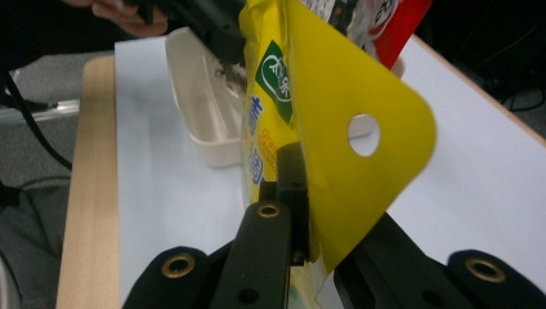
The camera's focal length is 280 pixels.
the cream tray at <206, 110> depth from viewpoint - 35.1 cm
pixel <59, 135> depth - 115.2 cm
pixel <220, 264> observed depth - 6.3 cm
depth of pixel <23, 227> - 29.8 cm
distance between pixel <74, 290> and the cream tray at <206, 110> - 22.4 cm
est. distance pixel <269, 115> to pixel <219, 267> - 6.3 cm
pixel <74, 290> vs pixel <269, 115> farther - pixel <74, 290>
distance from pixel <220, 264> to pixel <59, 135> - 139.7 cm
